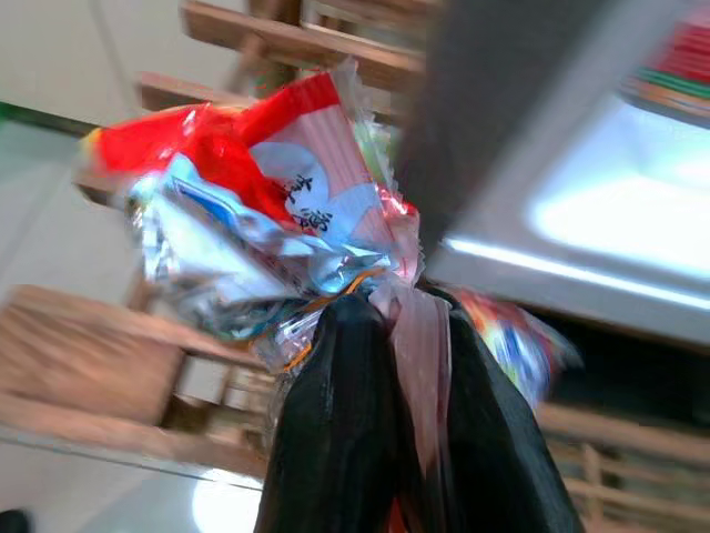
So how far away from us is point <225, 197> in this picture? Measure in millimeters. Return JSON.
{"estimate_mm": 92}
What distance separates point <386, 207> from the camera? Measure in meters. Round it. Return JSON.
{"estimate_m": 0.10}
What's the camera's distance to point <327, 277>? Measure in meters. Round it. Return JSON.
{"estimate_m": 0.10}
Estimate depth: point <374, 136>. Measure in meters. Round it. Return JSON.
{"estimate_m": 0.10}
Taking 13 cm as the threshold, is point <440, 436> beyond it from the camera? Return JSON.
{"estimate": false}
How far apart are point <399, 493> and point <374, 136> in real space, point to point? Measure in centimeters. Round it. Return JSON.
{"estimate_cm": 7}
